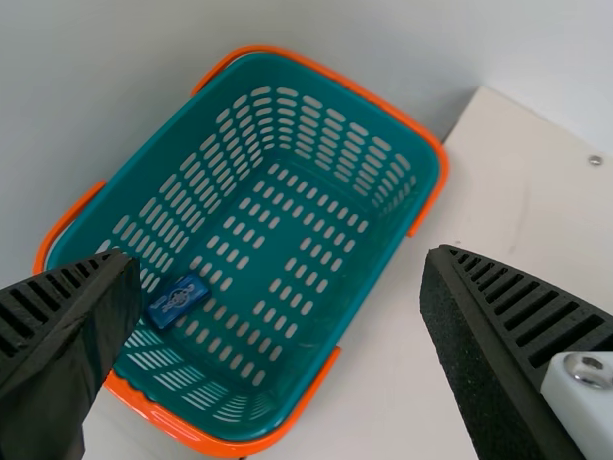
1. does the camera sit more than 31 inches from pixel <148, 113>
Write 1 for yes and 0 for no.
0
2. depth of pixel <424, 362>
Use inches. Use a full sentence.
Relative to the camera, pixel <424, 362> sits at a depth of 15.4 inches.
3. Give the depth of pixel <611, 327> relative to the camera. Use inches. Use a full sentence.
The depth at pixel <611, 327> is 3.0 inches.
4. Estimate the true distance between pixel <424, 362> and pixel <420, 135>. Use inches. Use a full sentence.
The Euclidean distance from pixel <424, 362> to pixel <420, 135> measures 9.4 inches.
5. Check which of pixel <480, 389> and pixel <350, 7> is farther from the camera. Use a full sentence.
Of the pair pixel <480, 389> and pixel <350, 7>, the one farther out is pixel <350, 7>.
